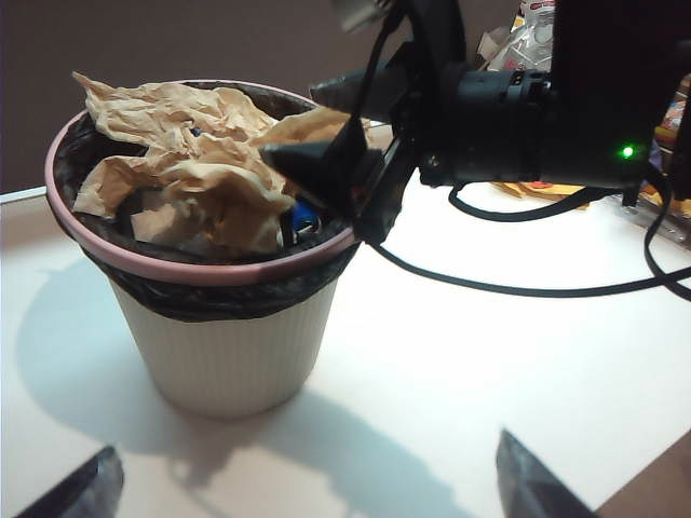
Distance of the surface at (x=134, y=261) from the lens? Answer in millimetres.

305 mm.

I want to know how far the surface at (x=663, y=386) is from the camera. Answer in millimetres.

615 mm.

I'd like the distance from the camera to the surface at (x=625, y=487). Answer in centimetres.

51.9 cm.

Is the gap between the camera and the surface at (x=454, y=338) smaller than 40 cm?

No.

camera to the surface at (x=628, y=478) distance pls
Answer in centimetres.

52.4 cm.

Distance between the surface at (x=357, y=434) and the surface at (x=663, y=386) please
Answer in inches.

15.6 in.

